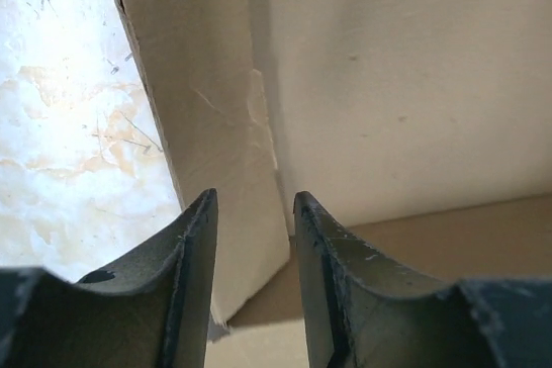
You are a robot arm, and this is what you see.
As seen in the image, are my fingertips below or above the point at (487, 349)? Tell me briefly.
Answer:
In the image, the fingertips are above the point at (487, 349).
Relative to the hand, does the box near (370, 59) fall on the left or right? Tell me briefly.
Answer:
In the photo, the box near (370, 59) is found to the right of the gripper.
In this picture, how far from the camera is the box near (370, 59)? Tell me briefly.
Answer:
The distance from the camera to the box near (370, 59) is 21 cm.
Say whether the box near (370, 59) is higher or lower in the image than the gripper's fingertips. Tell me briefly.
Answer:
The box near (370, 59) is higher in the image.
